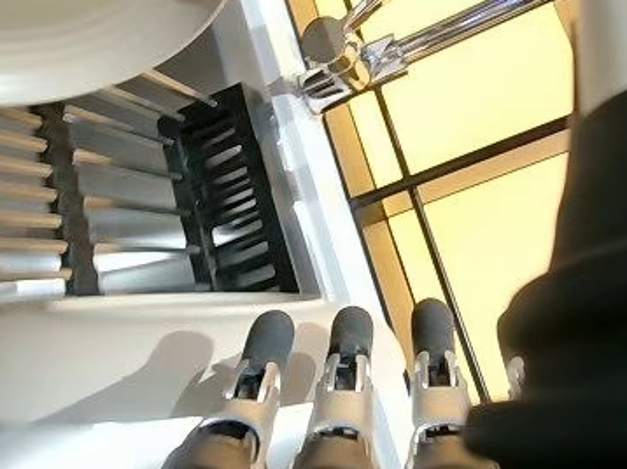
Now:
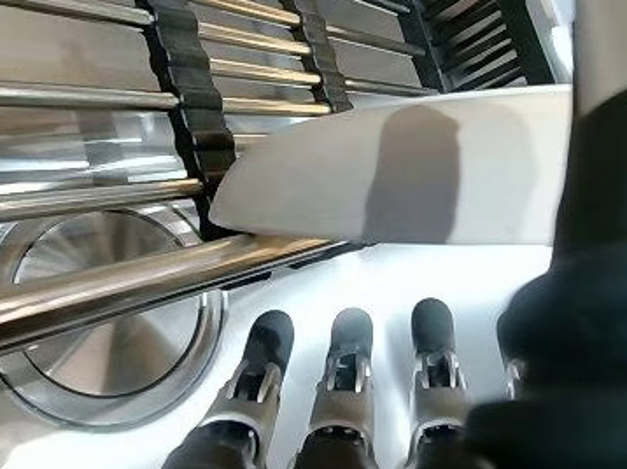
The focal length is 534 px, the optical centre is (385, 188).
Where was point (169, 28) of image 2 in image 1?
out of view
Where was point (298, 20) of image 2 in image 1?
[56, 195]
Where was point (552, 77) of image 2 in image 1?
[285, 248]
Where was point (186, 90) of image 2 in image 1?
out of view
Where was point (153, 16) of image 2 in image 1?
out of view
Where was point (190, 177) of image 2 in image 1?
out of view
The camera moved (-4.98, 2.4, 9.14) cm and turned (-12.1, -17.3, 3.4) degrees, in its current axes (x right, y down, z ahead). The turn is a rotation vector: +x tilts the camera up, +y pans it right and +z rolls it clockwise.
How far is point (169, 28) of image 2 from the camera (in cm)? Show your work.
Same point in image 1: out of view, so can't triangulate
Depth ≈ 19.3 cm
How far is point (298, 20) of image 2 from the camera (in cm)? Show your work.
Same point in image 1: (56, 195)
Lens distortion: small
Without the rotation = (56, 195) rotated by (12.1, 17.3, -3.4) degrees = (243, 99)
Disparity in y = 99 − 20 = 79 px
Pixels from centre = 99 − 188 = -89 px
Depth = (focal length × move down − pixels from centre × move ahead) ÷ disparity = (534 × 2.4 − (-89) × 9.14) ÷ 79 = (1281.6 − (-813.46)) ÷ 79 = 2095.06 ÷ 79 = 26.5 cm
